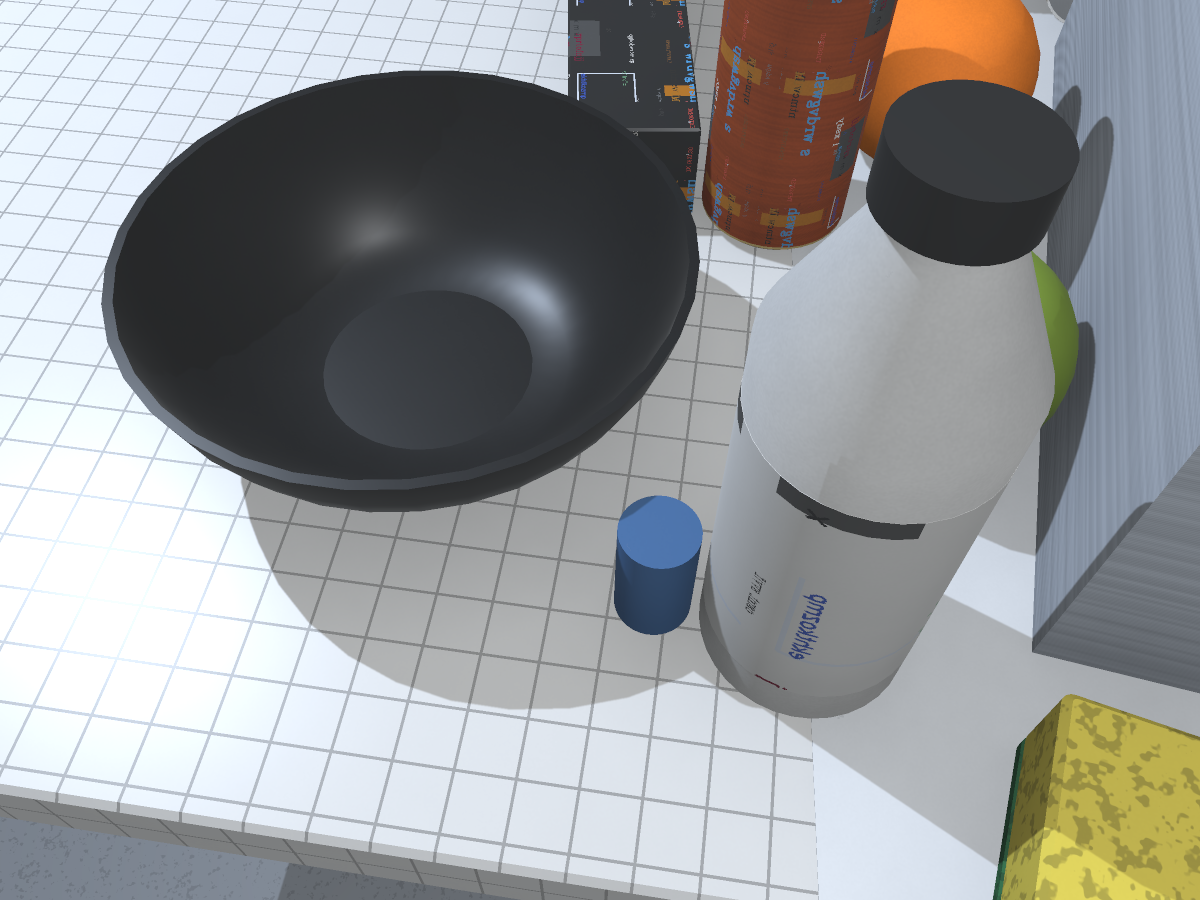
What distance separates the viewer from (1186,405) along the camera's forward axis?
0.225 meters

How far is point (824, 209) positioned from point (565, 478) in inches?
5.40

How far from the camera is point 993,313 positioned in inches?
6.89

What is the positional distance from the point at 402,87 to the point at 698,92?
14.2 cm

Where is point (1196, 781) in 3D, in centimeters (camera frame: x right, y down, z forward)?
(13.5, 7.5, 23.8)

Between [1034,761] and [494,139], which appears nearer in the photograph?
[1034,761]

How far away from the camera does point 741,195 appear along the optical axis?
1.205 feet

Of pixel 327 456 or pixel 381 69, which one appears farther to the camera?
pixel 381 69

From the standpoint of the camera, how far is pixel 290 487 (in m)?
0.261

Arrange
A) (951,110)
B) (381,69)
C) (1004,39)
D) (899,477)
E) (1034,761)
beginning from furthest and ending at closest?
(381,69) > (1004,39) > (1034,761) > (899,477) > (951,110)

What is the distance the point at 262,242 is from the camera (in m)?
0.351

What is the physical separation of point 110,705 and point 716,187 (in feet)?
0.836

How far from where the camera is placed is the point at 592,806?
0.268 metres

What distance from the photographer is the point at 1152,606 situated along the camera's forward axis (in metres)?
0.262

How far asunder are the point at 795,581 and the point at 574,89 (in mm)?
224

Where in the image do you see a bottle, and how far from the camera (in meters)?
(886, 402), 0.183 meters

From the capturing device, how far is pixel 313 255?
0.361 m

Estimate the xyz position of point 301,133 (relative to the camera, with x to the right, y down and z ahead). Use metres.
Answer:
(-0.100, -0.106, 0.351)

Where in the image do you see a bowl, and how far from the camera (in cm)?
[402, 288], 36.7 cm
